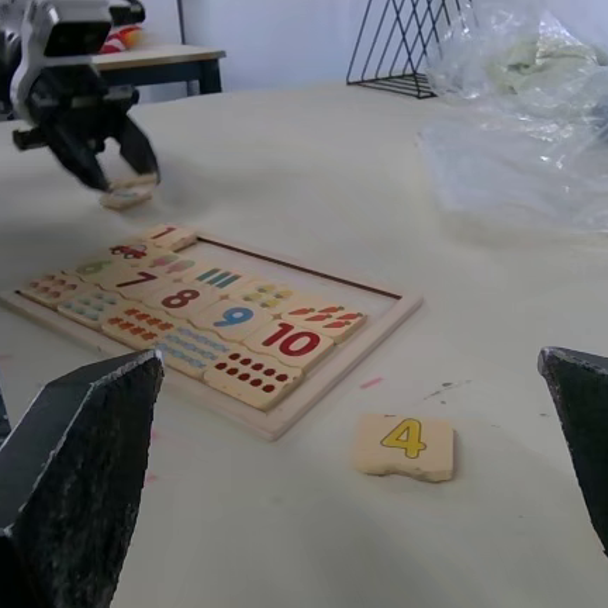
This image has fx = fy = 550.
Query: To end up at the pale wooden puzzle board at pixel column 389, row 307, does the tile at pixel column 394, row 444 have to move farther from the camera or closer to it?
Result: farther
Query: In the wrist camera image, which vertical direction is the tile at pixel column 394, row 444 from the pale wooden puzzle board at pixel column 389, row 307? Reply with down or up.
Result: down
